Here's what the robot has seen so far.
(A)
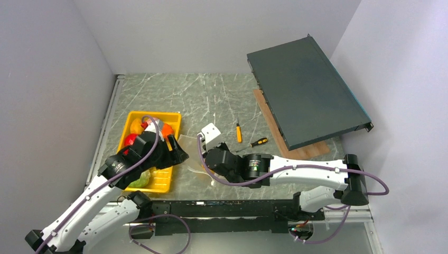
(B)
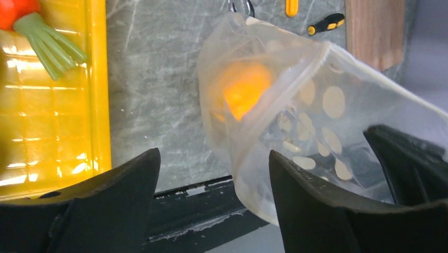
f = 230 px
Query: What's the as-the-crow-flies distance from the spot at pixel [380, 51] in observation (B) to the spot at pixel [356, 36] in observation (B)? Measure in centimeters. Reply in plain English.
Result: Roughly 10.9cm in a straight line.
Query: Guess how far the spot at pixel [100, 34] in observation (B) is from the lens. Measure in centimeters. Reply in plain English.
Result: About 19.5cm.
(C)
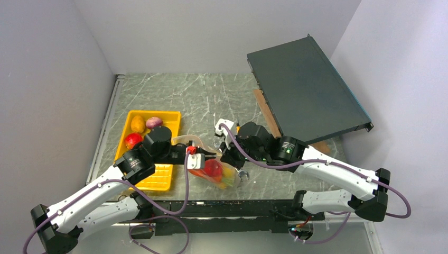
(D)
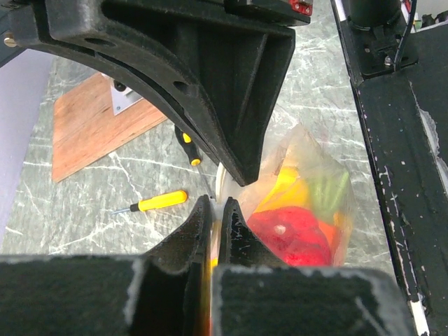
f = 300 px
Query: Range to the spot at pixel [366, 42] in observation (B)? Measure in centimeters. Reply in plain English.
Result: 49.0cm.
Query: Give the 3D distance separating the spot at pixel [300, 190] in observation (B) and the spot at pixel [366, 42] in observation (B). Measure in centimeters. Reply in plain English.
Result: About 53.2cm, straight-line.
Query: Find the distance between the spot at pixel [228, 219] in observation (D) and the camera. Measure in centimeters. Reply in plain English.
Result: It's about 11.1cm away.
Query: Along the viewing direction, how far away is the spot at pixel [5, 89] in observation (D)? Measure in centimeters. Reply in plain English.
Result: 70.4cm or so.
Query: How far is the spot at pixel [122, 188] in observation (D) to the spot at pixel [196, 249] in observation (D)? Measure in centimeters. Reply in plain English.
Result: approx 47.7cm
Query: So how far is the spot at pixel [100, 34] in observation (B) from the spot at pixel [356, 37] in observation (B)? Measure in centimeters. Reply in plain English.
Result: I'd say 48.1cm.
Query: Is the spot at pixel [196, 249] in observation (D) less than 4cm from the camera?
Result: No.
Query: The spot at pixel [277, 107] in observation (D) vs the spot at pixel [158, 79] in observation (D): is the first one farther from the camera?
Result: Yes.
